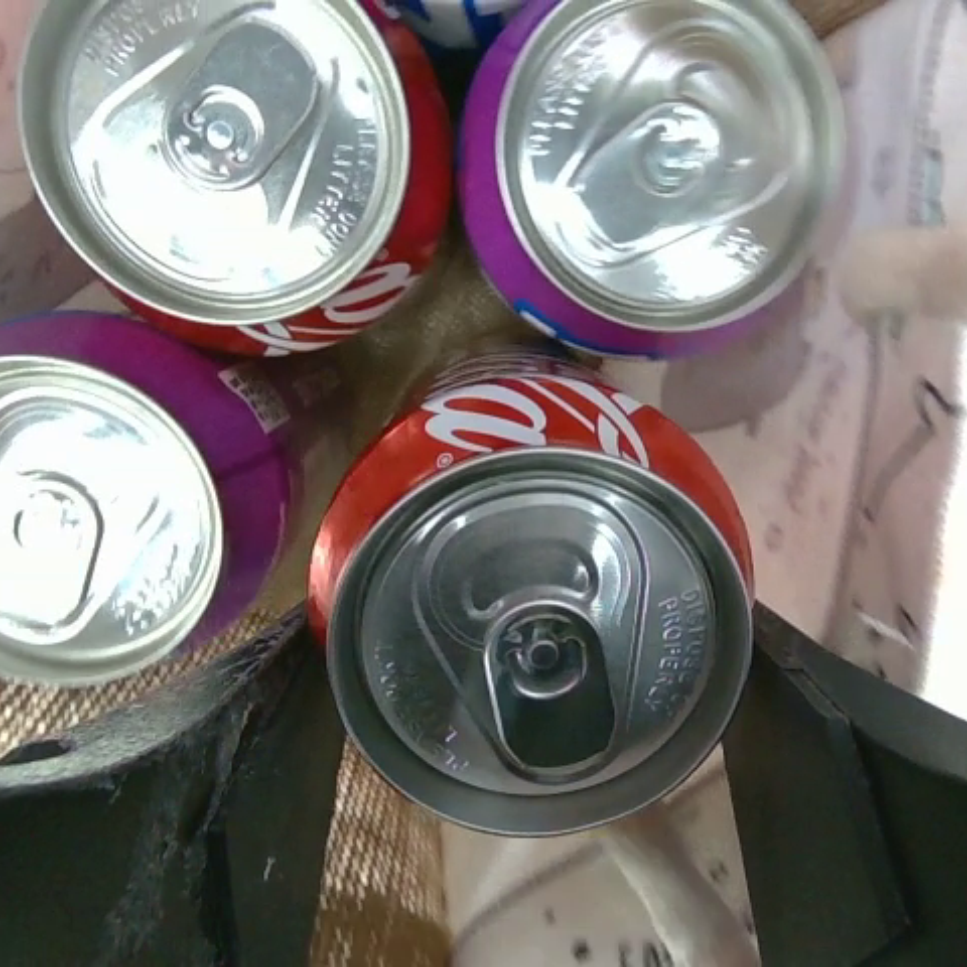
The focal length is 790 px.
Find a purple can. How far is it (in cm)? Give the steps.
Position in the image: (653, 142)
Edges: (460, 179), (841, 179)
Size in pixels = 841 - 460 = 381 px
Real size: about 6.0 cm
Depth = focal length * real size / size in pixels = 790 * 6.0 / 381 = 12.4 cm
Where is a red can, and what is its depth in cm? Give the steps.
Position in the image: (250, 176)
Edges: (35, 177), (450, 177)
Size in pixels = 450 - 35 = 415 px
Real size: about 5.9 cm
Depth = focal length * real size / size in pixels = 790 * 5.9 / 415 = 11.2 cm
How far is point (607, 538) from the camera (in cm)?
10.0
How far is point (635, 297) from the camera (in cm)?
12.5
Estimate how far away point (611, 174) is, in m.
0.12
